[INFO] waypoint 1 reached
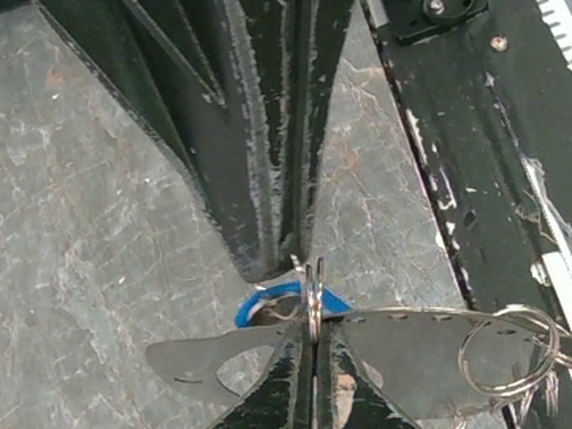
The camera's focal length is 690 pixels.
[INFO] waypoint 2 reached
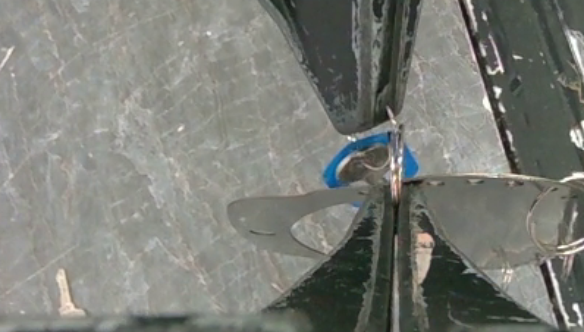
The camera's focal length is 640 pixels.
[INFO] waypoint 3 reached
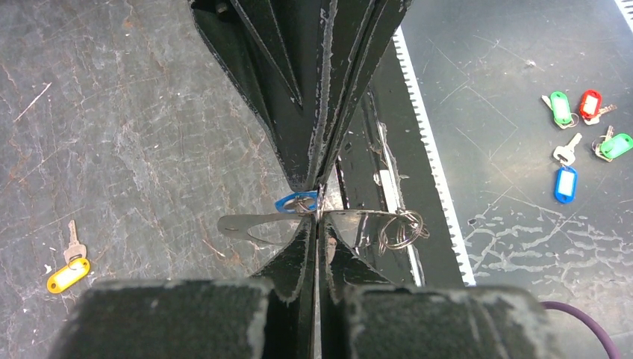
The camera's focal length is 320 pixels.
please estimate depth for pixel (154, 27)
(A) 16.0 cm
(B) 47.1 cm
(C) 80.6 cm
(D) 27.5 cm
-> B
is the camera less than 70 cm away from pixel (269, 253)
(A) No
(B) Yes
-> B
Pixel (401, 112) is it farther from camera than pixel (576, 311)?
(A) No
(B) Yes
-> B
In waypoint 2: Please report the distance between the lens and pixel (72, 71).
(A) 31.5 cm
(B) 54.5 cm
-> B
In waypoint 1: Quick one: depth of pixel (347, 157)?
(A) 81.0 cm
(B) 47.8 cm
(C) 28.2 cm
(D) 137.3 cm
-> B
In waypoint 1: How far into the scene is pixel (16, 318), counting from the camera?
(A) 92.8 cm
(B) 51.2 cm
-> B
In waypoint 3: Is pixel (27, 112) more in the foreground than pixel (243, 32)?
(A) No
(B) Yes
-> A
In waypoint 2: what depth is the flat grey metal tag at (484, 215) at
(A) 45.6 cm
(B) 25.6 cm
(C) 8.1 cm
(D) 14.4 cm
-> D
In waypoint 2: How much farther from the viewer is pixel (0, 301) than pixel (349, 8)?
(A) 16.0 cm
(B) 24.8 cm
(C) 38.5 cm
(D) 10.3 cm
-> C
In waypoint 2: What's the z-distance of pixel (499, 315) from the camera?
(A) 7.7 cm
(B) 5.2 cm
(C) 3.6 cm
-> A
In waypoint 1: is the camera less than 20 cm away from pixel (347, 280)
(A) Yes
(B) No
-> B
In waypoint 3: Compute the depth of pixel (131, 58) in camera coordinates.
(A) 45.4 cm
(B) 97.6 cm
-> A
